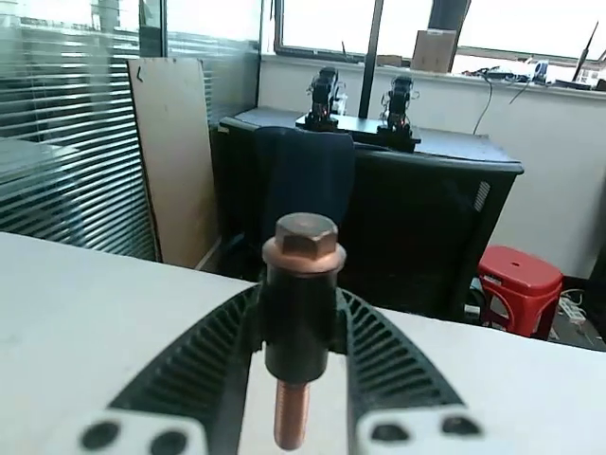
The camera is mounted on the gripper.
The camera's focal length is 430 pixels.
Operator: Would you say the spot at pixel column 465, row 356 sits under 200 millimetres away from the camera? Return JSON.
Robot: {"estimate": false}
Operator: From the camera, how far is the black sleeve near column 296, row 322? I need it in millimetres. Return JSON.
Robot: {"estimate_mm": 119}
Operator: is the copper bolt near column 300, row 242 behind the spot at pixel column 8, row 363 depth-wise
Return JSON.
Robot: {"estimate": false}
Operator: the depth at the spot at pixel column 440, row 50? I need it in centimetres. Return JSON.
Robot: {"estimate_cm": 219.3}
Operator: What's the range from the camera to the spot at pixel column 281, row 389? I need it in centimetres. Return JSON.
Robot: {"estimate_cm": 13.3}
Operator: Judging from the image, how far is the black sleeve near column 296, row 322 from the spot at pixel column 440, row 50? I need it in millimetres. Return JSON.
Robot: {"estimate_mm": 2368}
